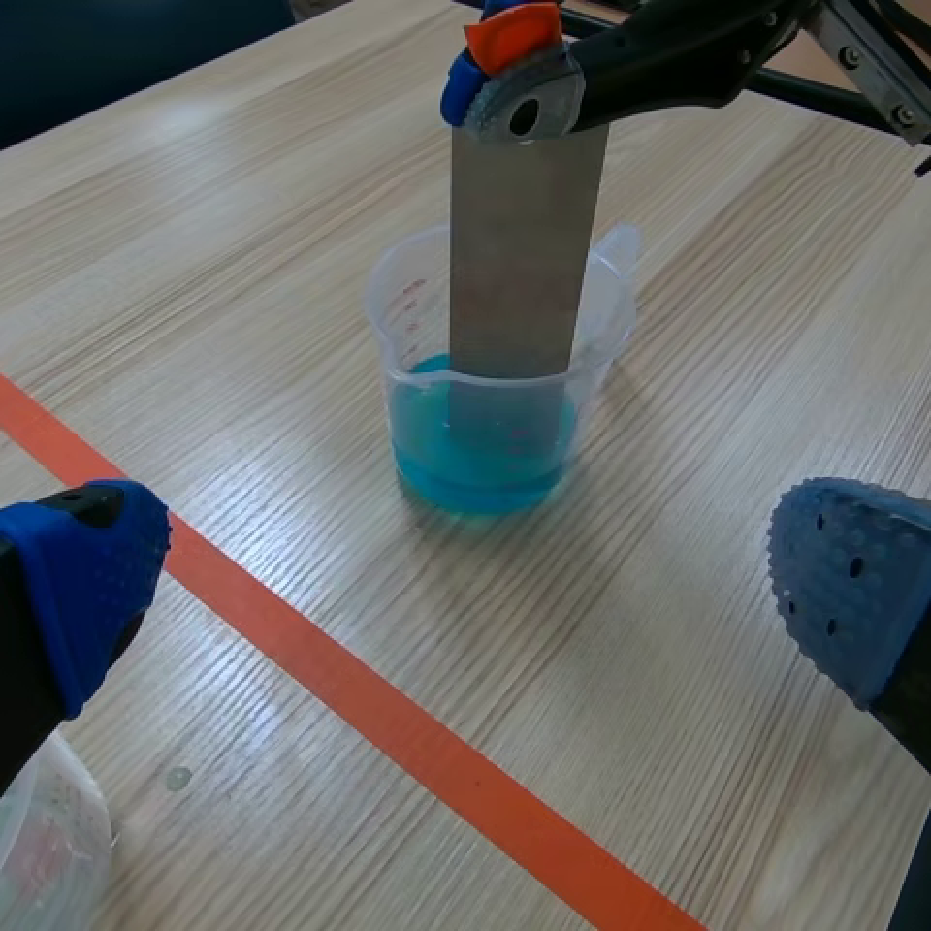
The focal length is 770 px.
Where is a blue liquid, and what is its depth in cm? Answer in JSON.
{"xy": [483, 450], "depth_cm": 27.9}
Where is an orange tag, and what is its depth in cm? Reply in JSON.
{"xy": [513, 33], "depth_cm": 17.0}
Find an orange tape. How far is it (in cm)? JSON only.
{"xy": [530, 833], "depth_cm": 23.4}
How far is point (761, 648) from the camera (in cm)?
27.4
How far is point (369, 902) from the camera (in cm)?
22.1
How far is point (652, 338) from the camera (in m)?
0.383
